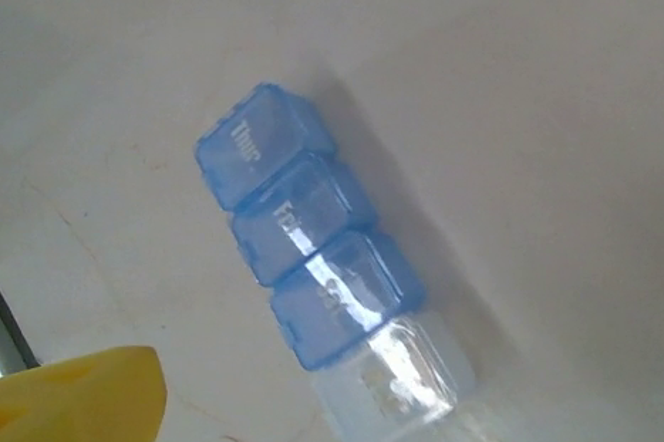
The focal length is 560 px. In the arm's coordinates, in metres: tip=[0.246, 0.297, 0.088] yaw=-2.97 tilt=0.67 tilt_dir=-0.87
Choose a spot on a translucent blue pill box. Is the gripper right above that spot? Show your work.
Translucent blue pill box: pixel (359, 282)
Going straight down, the gripper lands at: (518, 316)
Error right in the image ≈ -0.042 m
Error up in the image ≈ 0.009 m
Image right, in the arm's axes = (cos(yaw), sin(yaw)) = (cos(-2.97), sin(-2.97)) = (-0.985, -0.171)
Image up, in the arm's axes = (-sin(yaw), cos(yaw)) = (0.171, -0.985)
Move = error right × image right + error up × image up = -0.042 × (-0.985, -0.171) + 0.009 × (0.171, -0.985) = (0.043, -0.002) m
Target = tip + move = (0.246, 0.297) + (0.043, -0.002) = (0.289, 0.295) m
Distance to move = √(0.043² + (-0.002)²) = 0.043 m
Lined up (within 0.02 m)? 0.043 ≥ 0.02, so no
